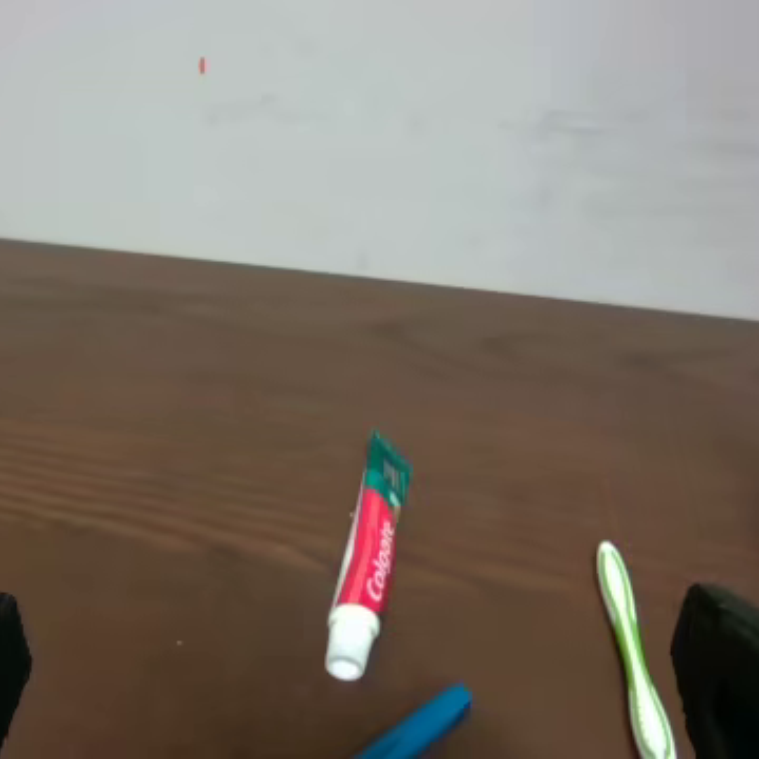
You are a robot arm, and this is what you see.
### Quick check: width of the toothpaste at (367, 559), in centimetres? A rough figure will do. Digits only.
2

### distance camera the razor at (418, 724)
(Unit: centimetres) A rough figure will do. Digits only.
25

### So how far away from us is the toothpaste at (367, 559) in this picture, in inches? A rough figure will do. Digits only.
12

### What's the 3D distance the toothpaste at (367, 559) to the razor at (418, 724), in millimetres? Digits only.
75

